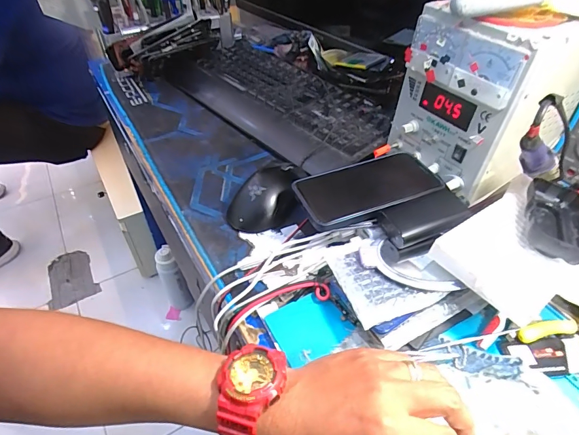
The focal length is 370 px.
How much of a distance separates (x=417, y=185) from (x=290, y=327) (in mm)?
211

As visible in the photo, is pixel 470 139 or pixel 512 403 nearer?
pixel 512 403

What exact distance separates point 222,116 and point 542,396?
557 millimetres

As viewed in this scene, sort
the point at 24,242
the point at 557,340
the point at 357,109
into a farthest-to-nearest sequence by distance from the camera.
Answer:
the point at 24,242 > the point at 357,109 > the point at 557,340

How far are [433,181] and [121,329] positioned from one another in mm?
350

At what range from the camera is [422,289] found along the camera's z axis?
1.110 ft

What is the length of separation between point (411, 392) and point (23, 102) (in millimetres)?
1455

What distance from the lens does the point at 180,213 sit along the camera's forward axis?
1.559ft

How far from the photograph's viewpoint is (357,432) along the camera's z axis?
239 mm

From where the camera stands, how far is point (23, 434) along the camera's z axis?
0.874m

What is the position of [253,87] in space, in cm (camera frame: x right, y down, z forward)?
(-6.3, -23.0, 65.4)

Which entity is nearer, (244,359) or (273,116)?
(244,359)

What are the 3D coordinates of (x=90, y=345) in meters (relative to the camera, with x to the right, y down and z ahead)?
(-0.156, 0.100, 0.291)

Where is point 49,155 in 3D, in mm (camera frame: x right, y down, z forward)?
(-852, -220, 1312)

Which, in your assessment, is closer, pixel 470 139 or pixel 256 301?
pixel 256 301

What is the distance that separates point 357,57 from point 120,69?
1.525 feet

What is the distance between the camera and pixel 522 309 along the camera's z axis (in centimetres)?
31.6

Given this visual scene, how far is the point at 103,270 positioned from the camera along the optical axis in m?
1.461

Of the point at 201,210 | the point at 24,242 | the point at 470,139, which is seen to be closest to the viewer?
the point at 470,139

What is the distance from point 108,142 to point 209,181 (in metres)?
1.078

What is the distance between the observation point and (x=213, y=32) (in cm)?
77.5

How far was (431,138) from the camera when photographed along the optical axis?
1.516 ft

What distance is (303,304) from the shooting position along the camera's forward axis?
370 millimetres
